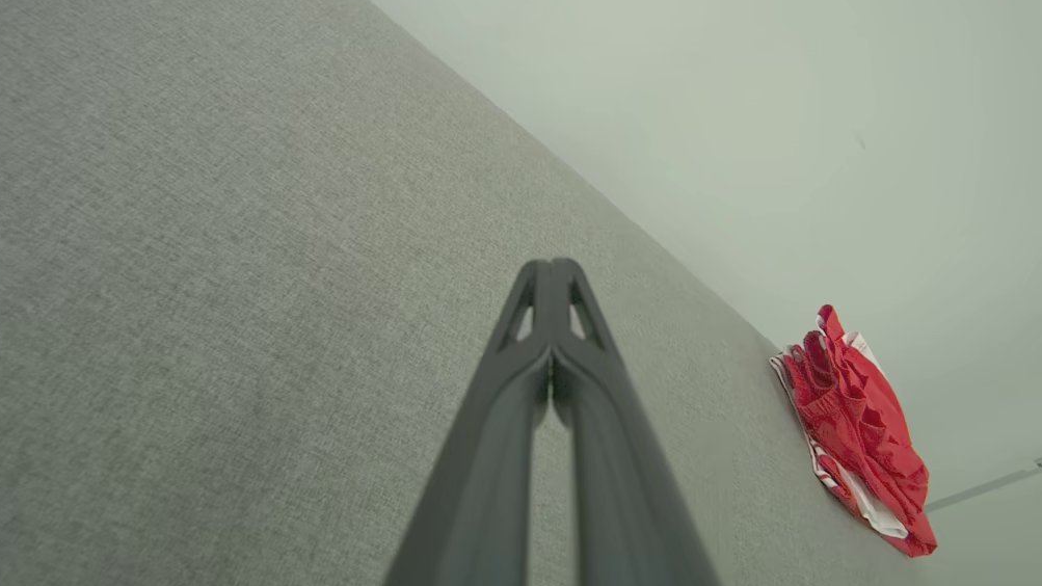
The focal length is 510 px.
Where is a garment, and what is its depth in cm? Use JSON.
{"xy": [872, 473], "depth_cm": 42.3}
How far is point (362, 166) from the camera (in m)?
0.246
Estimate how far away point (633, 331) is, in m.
0.338
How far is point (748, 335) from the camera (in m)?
0.503
